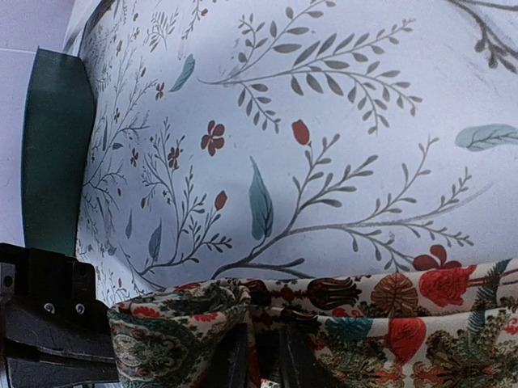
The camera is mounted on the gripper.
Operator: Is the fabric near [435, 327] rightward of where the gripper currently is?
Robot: Yes.
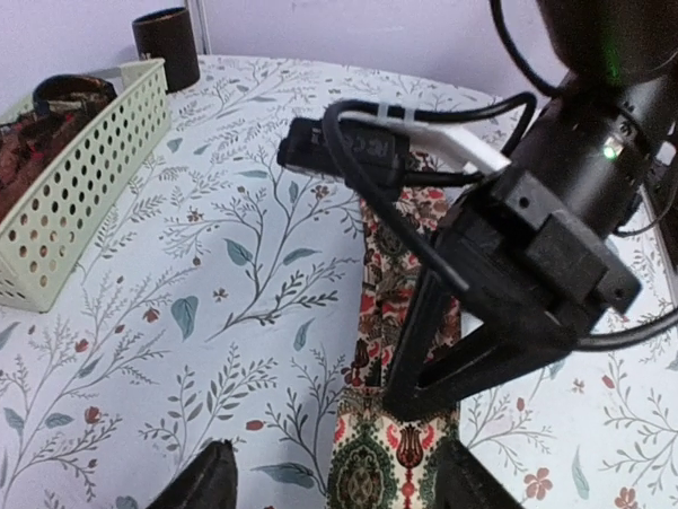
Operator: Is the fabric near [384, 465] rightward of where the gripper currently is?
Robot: Yes.
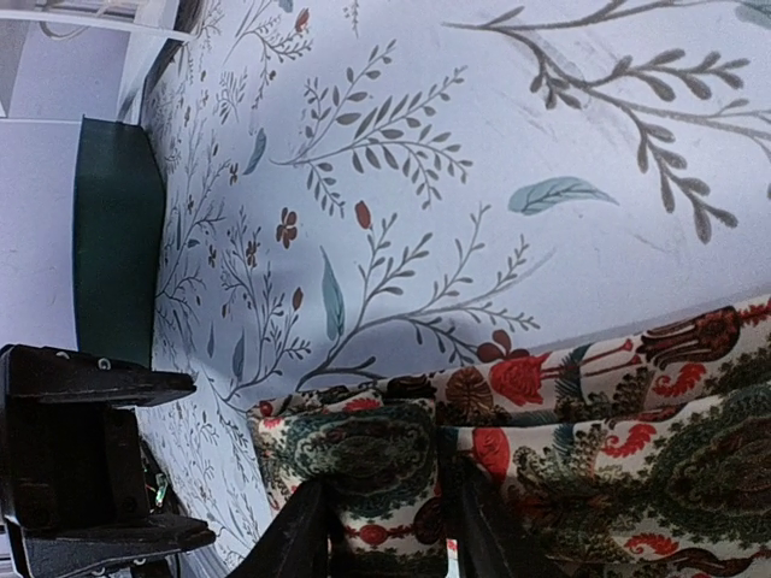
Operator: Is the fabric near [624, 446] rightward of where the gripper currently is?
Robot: Yes.
